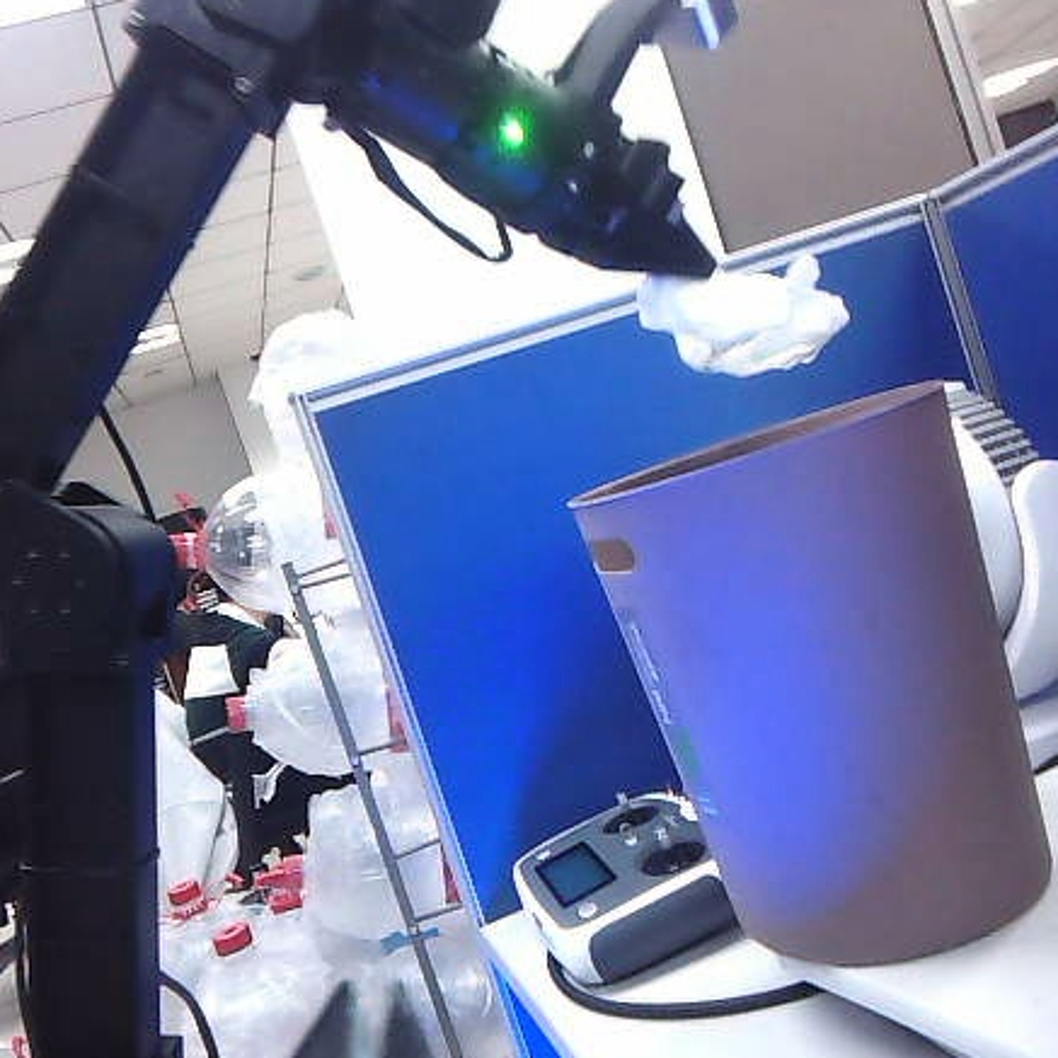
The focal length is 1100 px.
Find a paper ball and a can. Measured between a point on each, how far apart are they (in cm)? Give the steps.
Paper ball: pixel (744, 318), depth ≈ 53.4 cm
Can: pixel (821, 681), depth ≈ 50.9 cm
Difference in the image plane ≈ 17.6 cm
Depth difference = 53.4 − 50.9 = 2.5 cm
Total distance = √(difference in the image plane² + depth difference²) = √(17.6² + 2.5²) = 17.8 cm
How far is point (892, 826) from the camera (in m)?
0.52
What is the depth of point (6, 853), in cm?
345.1
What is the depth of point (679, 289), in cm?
53.9
